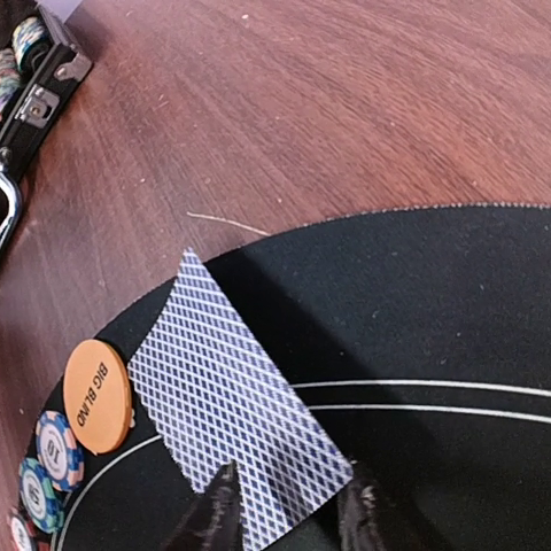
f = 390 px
(1) Say how far the tool tip is from the orange button. Tell me briefly.
Solution: I estimate 9.6cm.
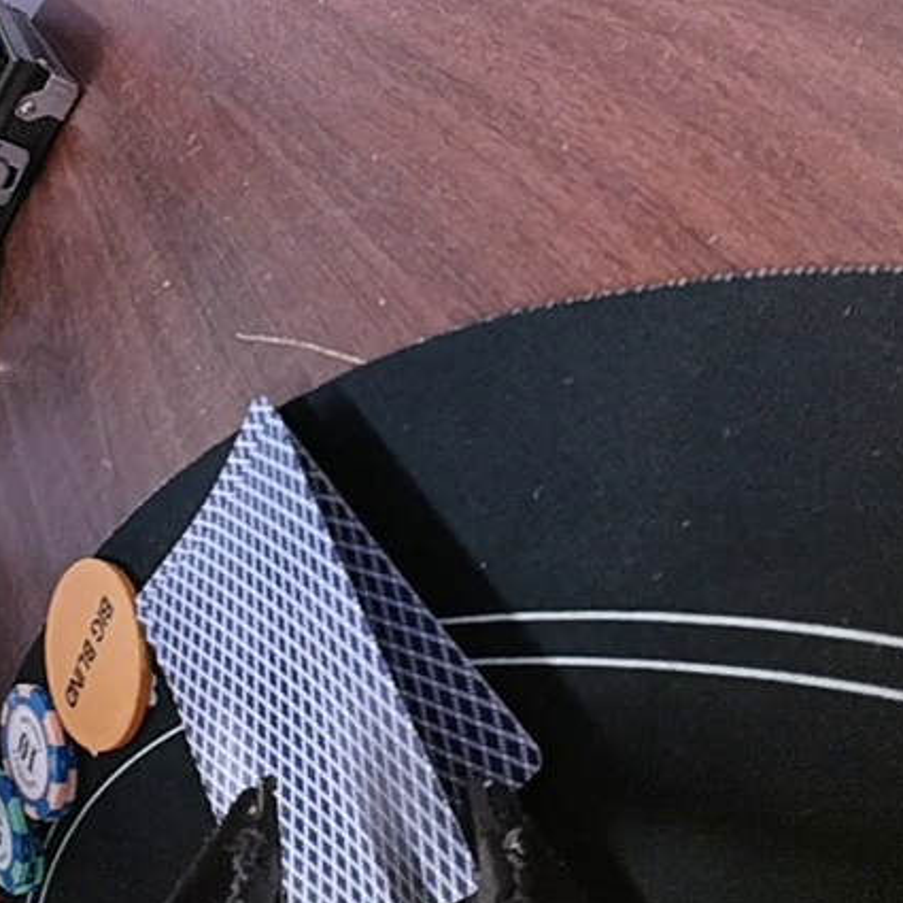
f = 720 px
(2) Say how far the tool tip is from the orange BIG BLIND button. Tell me briefly.
Solution: I estimate 9.8cm.
